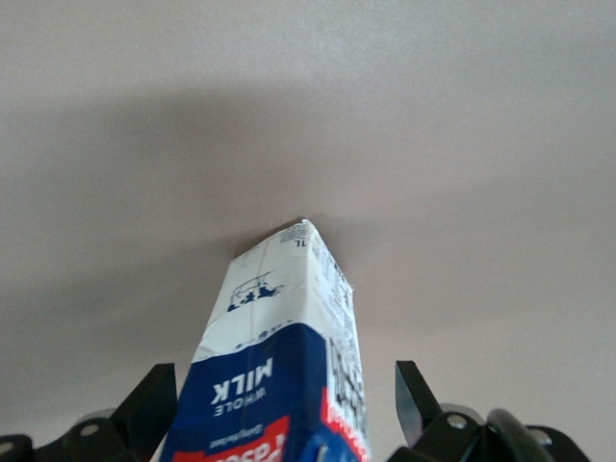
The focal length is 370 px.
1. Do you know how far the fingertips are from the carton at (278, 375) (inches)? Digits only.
1
